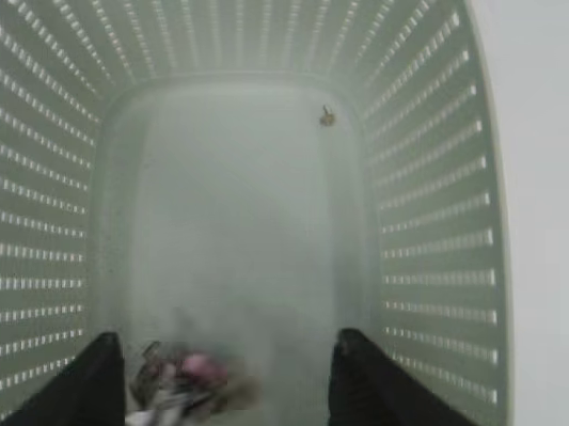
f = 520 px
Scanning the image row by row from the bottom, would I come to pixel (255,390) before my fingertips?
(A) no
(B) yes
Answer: (B)
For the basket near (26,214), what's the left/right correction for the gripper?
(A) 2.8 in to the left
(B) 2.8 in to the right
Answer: (A)
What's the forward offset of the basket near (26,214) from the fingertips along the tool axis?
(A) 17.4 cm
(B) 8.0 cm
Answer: (B)
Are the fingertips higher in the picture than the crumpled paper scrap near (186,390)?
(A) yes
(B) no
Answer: (A)
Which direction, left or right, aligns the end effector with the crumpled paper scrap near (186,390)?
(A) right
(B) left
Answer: (B)
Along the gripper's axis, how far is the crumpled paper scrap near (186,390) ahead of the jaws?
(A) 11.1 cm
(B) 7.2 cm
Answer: (B)
